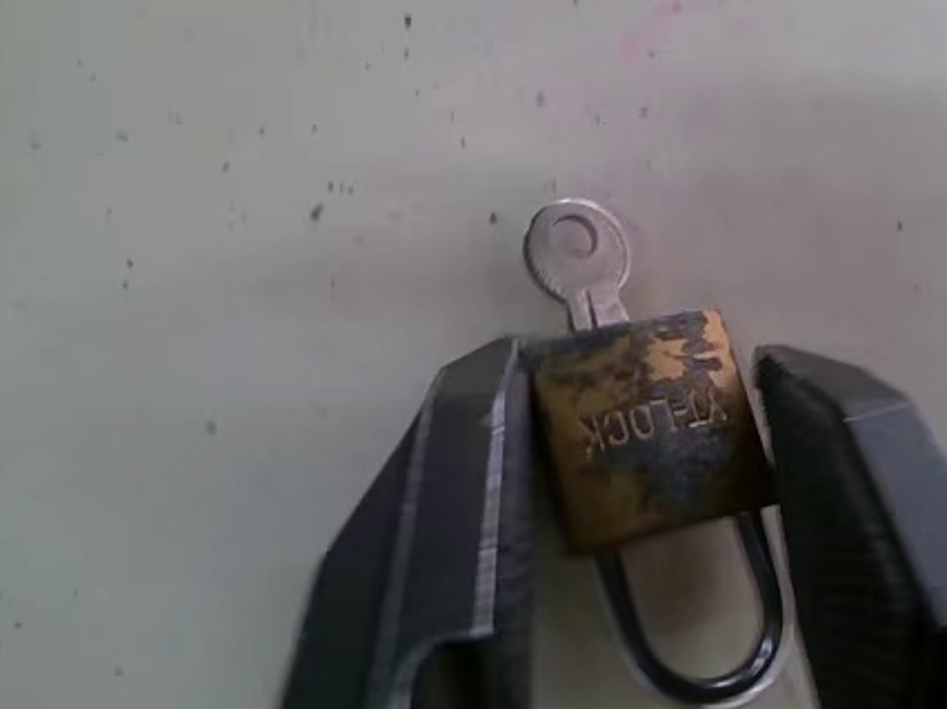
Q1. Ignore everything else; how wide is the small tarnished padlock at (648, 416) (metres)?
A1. 0.022 metres

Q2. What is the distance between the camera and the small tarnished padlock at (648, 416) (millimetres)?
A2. 95 millimetres

